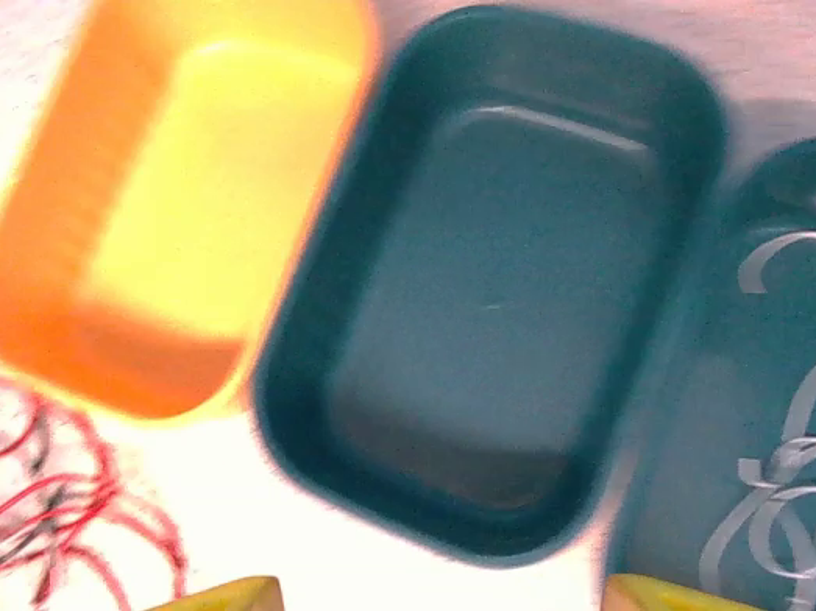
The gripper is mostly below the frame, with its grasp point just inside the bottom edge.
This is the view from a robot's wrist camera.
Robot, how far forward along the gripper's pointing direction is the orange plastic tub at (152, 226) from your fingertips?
~29.9 cm
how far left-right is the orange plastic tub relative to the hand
left by 17.1 cm
